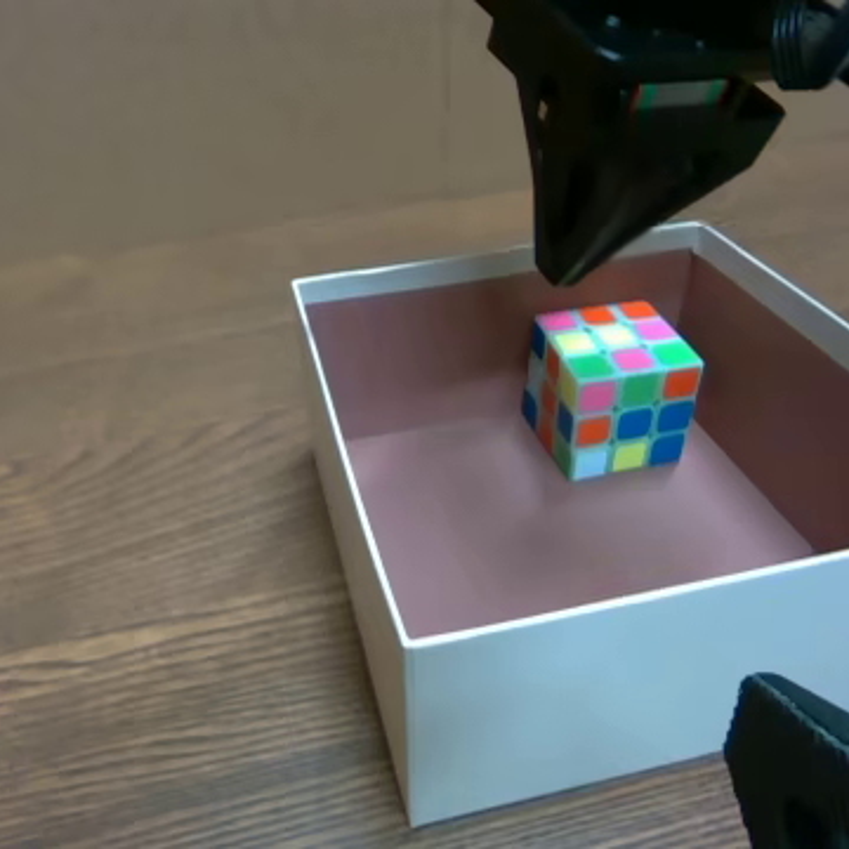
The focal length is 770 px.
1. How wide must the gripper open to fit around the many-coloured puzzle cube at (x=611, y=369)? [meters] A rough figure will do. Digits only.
0.08
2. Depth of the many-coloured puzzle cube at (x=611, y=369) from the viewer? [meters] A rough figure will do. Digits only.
0.32
